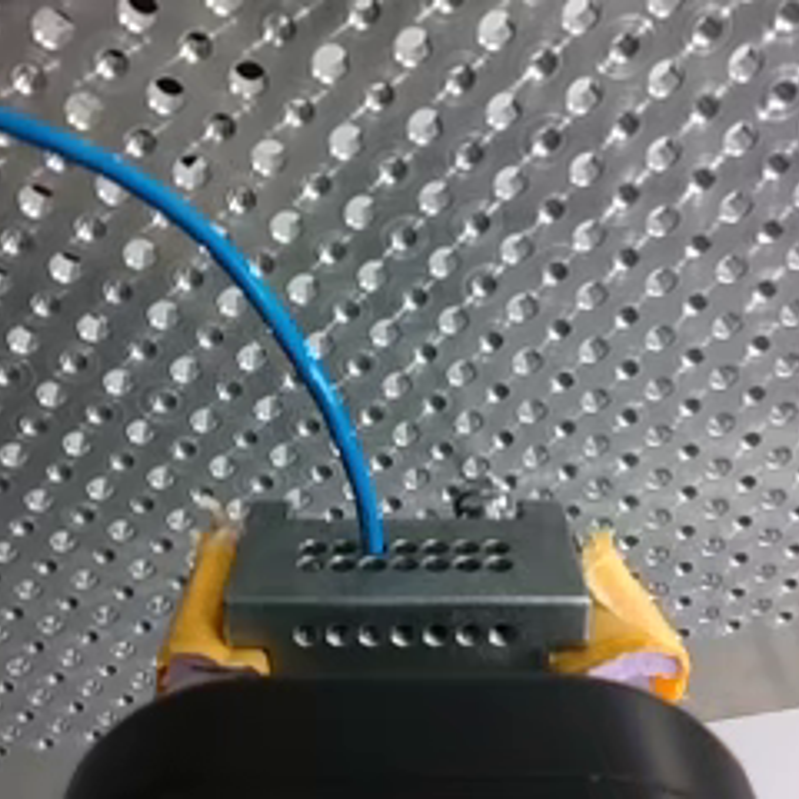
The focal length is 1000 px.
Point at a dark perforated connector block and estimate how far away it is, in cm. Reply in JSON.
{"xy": [467, 604], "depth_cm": 11.1}
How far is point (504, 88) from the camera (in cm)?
24.8
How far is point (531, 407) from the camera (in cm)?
32.0
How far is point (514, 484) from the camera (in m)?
0.34
